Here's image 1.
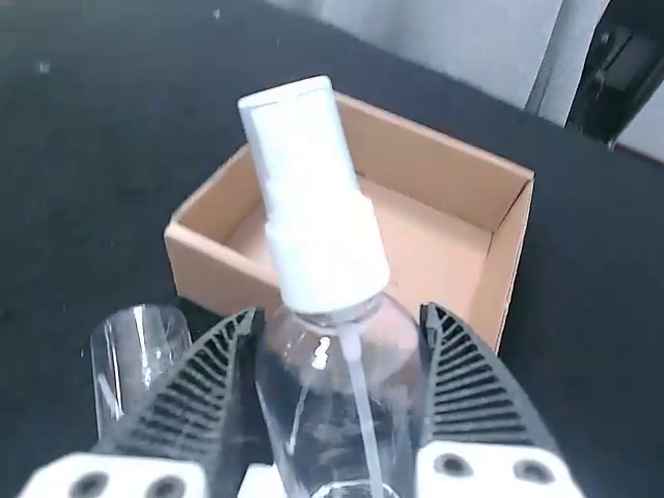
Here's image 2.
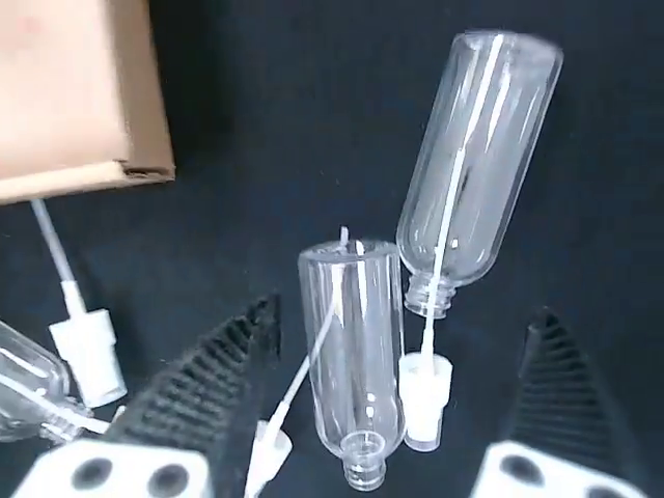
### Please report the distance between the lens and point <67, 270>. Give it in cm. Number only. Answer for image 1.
26.2

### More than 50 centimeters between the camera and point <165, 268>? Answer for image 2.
No.

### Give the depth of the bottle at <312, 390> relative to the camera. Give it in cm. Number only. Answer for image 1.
10.0

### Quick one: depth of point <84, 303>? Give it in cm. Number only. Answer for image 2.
22.9

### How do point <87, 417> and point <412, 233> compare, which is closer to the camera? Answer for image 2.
point <412, 233>

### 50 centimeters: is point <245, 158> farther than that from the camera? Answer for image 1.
No.

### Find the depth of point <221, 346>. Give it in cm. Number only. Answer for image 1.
10.8

